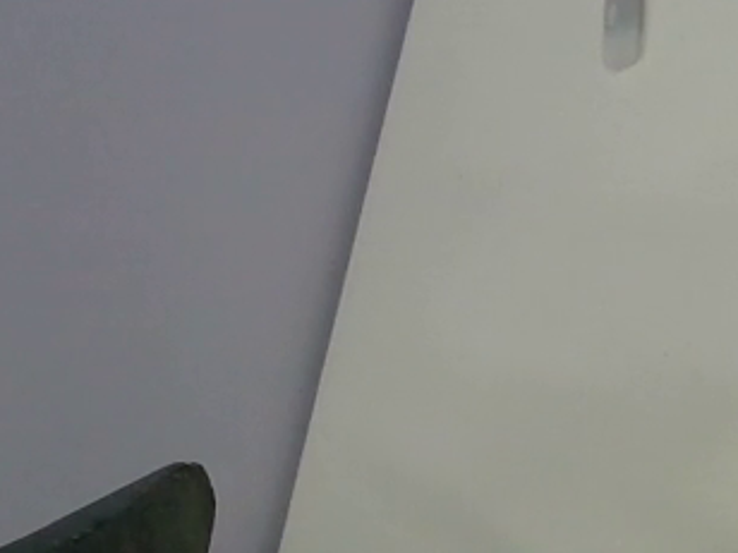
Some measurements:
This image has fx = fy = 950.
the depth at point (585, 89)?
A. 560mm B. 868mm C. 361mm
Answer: A
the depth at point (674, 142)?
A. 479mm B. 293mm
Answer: A
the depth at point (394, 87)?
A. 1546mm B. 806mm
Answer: B
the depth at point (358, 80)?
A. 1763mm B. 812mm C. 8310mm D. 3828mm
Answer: B
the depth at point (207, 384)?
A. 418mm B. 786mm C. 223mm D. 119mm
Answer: B
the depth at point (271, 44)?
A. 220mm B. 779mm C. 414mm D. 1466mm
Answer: B
